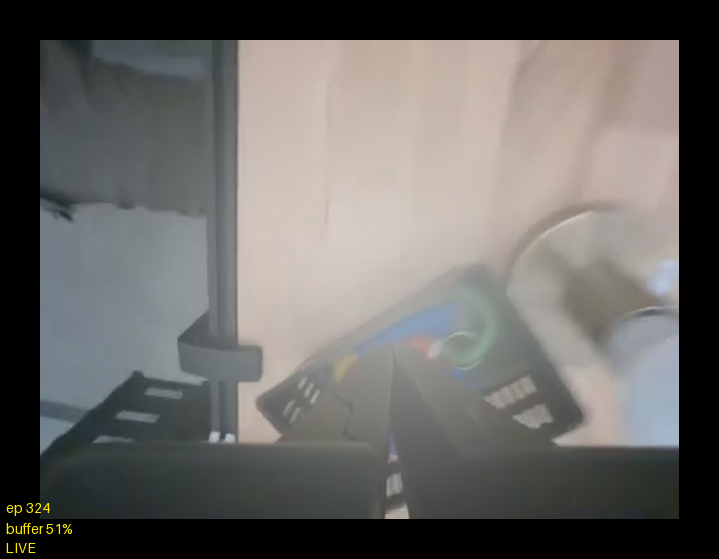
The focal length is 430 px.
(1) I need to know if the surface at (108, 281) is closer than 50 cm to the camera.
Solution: no
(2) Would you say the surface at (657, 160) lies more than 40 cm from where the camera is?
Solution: no
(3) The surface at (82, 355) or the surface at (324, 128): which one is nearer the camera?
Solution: surface at (324, 128)
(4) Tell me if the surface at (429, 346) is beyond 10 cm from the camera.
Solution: yes
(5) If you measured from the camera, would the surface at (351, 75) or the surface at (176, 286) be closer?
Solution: surface at (351, 75)
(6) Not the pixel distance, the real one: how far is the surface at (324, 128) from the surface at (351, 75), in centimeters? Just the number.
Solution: 3.2
